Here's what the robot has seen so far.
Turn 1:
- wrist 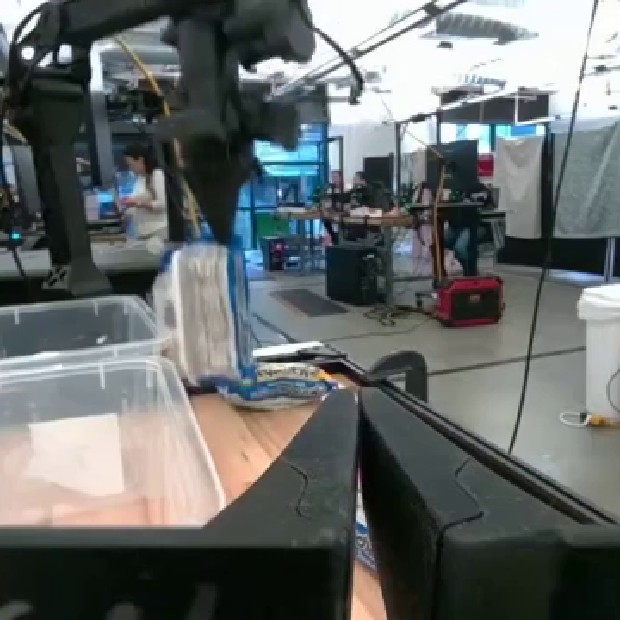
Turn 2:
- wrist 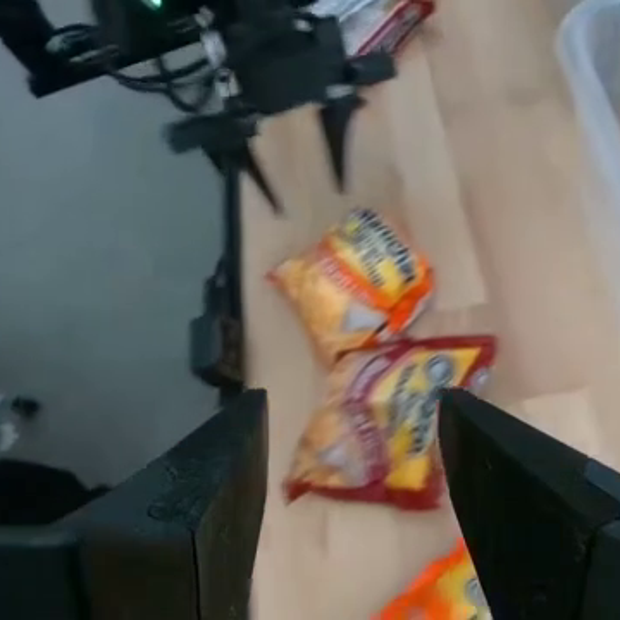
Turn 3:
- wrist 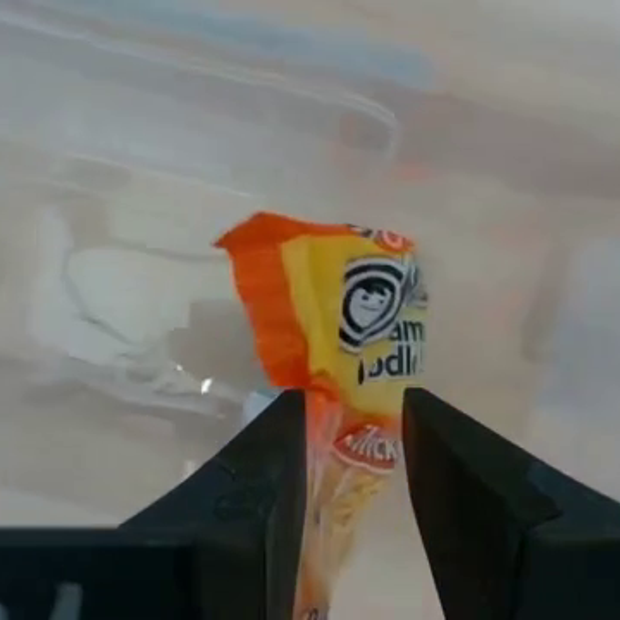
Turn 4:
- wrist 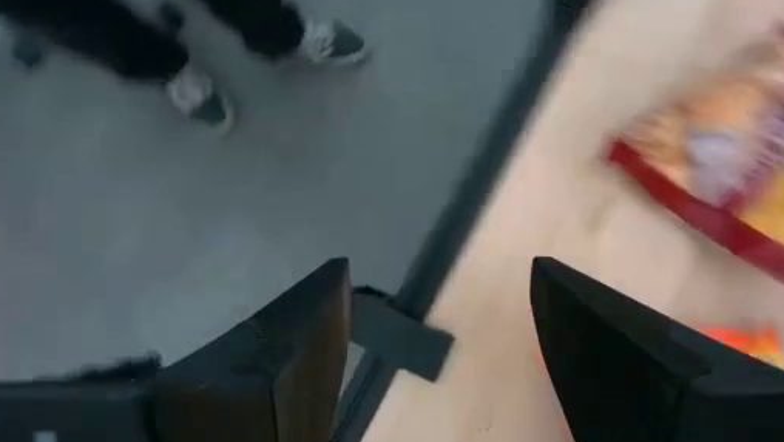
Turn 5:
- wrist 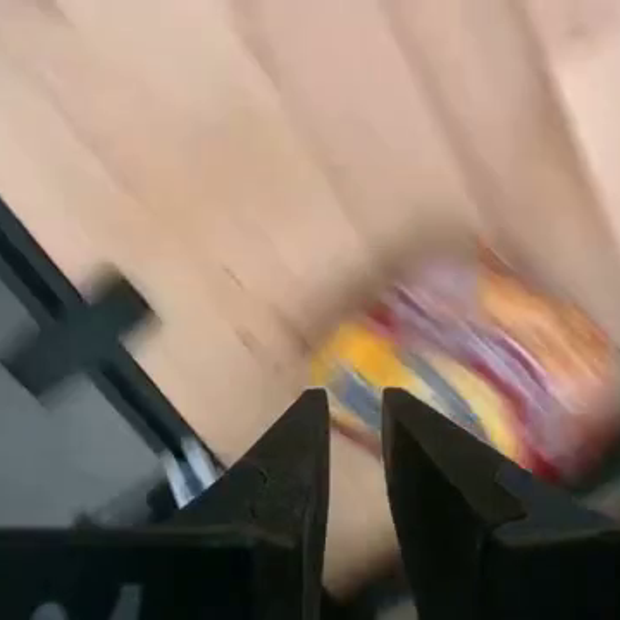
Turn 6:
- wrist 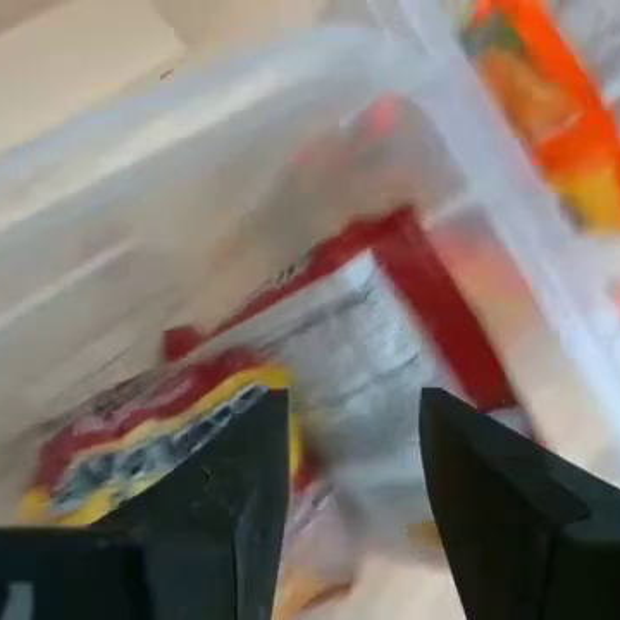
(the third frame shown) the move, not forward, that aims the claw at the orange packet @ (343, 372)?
0.3 centimeters left; 0.2 centimeters up
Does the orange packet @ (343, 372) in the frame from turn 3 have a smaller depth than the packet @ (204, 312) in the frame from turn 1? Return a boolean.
true
